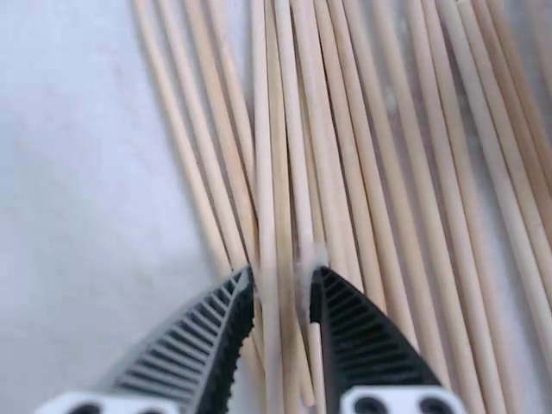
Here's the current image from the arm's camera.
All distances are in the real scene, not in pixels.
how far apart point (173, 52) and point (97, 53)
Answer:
3.3 centimetres
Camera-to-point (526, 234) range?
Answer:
13.5 centimetres
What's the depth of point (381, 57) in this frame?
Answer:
15.2 centimetres
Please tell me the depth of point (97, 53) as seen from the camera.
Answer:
16.2 centimetres
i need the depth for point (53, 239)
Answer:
15.0 centimetres
